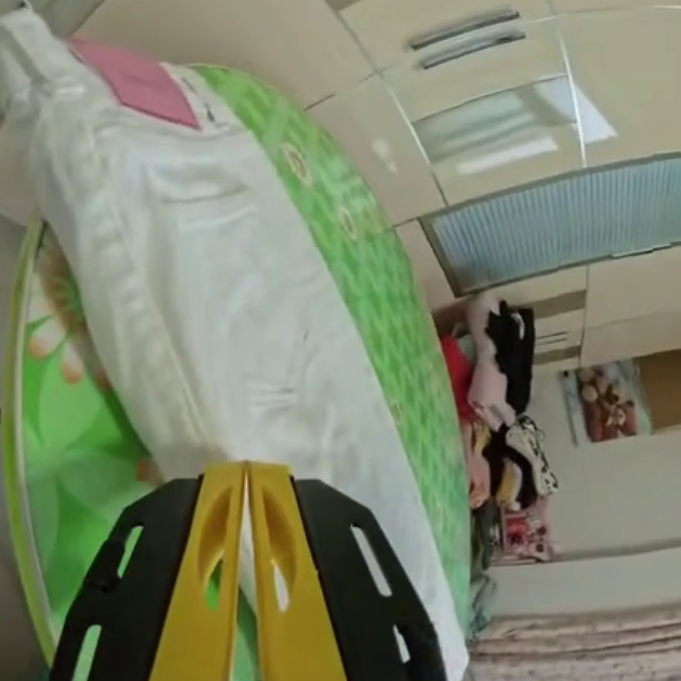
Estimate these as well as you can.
(1) Please give distance of point (552, 658) from point (438, 413). I need it in cm. Tell me briefly.
Solution: The distance separating point (552, 658) and point (438, 413) is roughly 182 centimeters.
(2) How far is point (569, 393) away from point (567, 356) in cm? Tell me briefly.
Solution: Measured in 3D, the distance from point (569, 393) to point (567, 356) is 50 centimeters.
(3) Which is nearer to us in this shot, point (8, 585) or point (552, 658)? Tell me briefly.
Solution: Of the two, point (8, 585) and point (552, 658), the one nearest the camera is point (8, 585).
